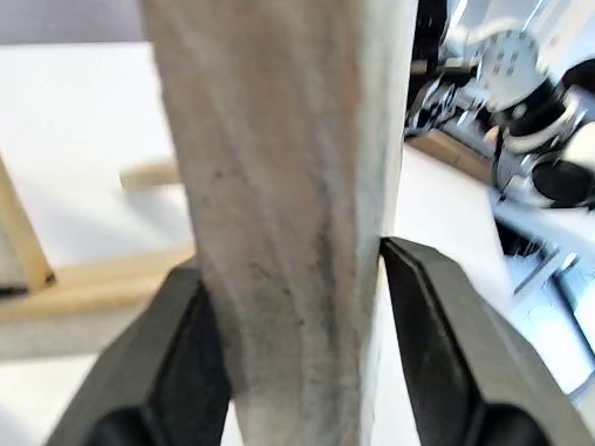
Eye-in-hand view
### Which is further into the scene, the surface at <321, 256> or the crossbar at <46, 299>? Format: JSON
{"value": "crossbar at <46, 299>"}

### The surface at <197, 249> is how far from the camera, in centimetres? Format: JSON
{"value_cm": 7.0}

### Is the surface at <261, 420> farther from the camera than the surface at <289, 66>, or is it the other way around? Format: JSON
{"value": "surface at <261, 420>"}

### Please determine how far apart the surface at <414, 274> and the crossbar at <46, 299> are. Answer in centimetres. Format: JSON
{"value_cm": 10.4}

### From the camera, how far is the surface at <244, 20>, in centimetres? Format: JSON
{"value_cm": 5.6}

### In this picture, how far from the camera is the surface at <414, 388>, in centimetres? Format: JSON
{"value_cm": 7.2}

